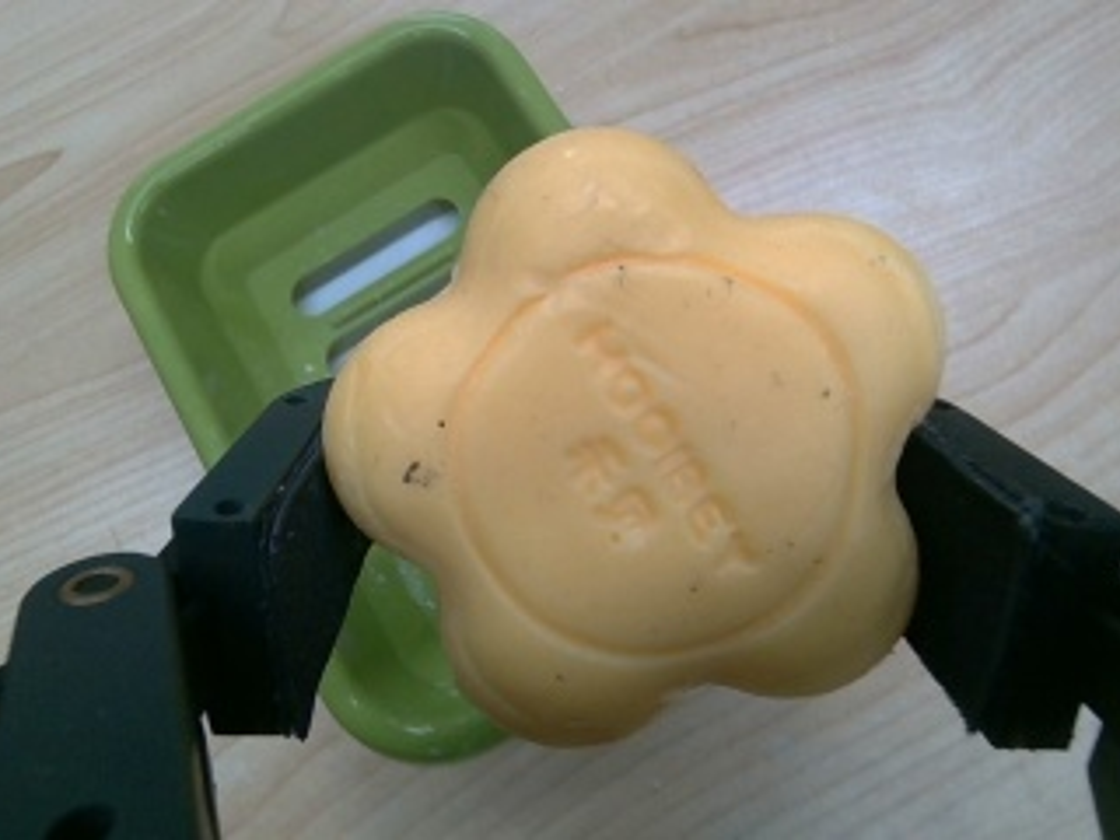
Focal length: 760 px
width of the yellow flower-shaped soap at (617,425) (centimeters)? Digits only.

5.5

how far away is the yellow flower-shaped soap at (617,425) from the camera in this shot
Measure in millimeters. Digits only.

60

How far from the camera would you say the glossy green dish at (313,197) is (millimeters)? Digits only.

170

